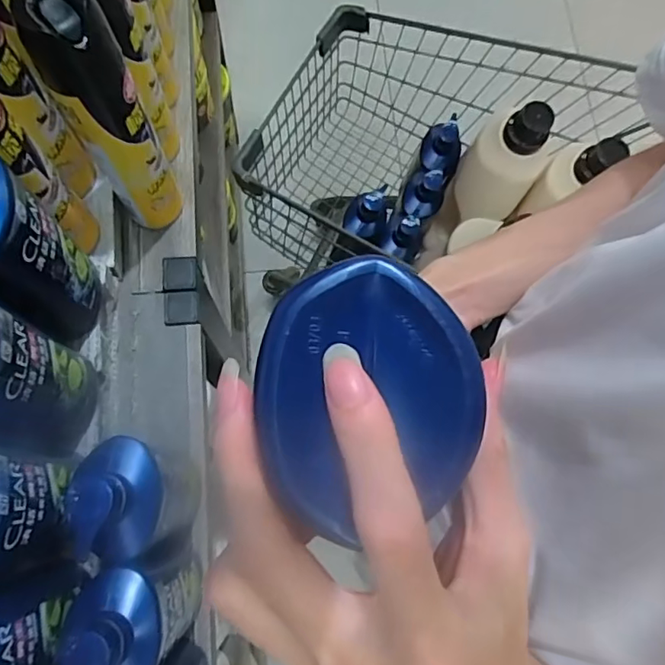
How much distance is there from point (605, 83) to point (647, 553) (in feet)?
2.63

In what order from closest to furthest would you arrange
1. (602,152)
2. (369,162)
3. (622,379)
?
(622,379), (602,152), (369,162)

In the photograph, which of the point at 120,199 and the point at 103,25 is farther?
the point at 120,199

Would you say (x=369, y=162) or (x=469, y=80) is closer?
(x=469, y=80)

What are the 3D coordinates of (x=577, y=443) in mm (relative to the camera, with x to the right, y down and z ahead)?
(124, 57, 281)

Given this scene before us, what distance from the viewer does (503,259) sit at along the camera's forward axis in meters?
0.39

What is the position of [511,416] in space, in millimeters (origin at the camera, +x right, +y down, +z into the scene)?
(109, 52, 339)

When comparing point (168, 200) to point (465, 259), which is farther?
point (168, 200)

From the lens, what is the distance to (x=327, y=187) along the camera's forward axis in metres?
1.09

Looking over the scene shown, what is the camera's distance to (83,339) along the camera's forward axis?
0.49 m

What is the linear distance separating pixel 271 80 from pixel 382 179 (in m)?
1.23

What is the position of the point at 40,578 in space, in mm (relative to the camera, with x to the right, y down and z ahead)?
(-235, 198, 415)

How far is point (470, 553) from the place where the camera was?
0.591ft

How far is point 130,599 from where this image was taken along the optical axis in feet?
1.21

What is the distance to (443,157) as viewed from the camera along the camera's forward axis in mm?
919

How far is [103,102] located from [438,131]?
61.9 centimetres

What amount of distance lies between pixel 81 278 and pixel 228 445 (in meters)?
0.35

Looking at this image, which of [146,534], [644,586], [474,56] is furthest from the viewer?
[474,56]

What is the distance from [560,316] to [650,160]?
154 millimetres

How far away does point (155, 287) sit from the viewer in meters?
0.61

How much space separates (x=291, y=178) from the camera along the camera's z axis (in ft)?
3.46

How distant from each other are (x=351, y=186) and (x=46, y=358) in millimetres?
834

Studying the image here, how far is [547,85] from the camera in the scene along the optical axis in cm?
87.2
